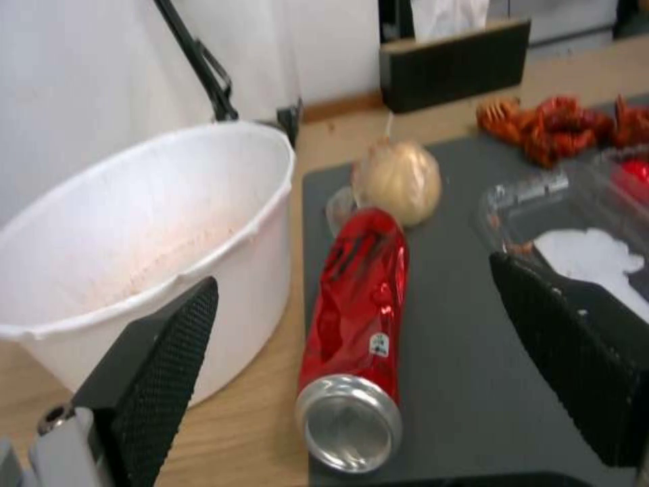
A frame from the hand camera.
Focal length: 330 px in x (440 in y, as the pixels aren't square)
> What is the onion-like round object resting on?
It is resting on the dark grey mat.
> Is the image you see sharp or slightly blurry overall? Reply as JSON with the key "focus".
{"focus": "slightly blurry"}
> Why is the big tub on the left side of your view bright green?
The big tub on the left isn't green; it is white.
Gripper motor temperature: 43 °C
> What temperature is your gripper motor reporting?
43 °C
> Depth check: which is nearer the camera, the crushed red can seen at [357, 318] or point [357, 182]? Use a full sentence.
Between point [357, 182] and the crushed red can seen at [357, 318], the nearer to the camera turns out to be the crushed red can seen at [357, 318].
